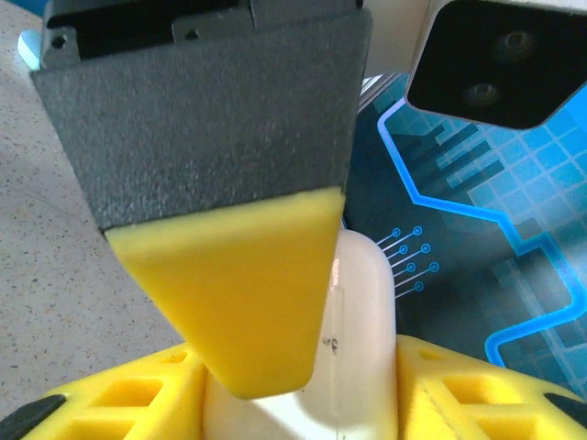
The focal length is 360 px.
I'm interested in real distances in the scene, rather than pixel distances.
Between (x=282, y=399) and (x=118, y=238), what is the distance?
1.84 inches

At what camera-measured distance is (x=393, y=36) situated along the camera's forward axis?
9.9 centimetres

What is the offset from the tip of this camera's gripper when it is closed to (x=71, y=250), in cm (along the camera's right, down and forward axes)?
(-21.9, -0.8, 25.5)

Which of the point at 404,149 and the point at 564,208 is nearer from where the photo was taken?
the point at 564,208

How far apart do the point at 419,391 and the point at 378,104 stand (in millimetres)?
787

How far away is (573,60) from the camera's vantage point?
0.08 m

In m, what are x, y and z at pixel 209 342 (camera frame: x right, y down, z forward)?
(-0.015, 0.021, 0.063)

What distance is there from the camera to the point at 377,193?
734mm

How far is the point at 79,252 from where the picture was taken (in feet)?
1.16

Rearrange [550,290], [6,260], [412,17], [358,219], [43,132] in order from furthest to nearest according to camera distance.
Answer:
1. [358,219]
2. [550,290]
3. [43,132]
4. [6,260]
5. [412,17]

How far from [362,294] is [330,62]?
4.9 centimetres

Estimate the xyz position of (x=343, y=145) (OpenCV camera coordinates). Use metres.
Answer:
(0.008, -0.012, 0.056)

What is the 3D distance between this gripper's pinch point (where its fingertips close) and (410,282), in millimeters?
588

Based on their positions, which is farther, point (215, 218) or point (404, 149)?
point (404, 149)

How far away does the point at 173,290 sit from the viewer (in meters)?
0.06

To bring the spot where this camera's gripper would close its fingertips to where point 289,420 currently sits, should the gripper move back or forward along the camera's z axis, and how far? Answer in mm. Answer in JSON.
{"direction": "back", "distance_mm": 20}

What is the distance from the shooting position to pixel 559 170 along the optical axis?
1.666ft

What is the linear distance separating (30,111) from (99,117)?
0.45 meters

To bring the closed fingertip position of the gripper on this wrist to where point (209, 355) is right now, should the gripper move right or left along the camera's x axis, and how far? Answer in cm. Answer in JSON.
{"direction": "left", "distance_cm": 1.7}

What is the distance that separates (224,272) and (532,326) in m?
0.57

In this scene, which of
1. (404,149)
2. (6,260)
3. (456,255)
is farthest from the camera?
(404,149)

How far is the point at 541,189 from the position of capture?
520 mm

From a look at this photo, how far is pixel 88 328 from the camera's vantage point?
1.058ft

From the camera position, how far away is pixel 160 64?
0.06 metres

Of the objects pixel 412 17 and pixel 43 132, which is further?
pixel 43 132

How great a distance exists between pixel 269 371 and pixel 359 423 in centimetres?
2.2

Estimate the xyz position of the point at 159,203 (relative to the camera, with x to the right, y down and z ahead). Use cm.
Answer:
(-2.0, -0.3, 5.4)
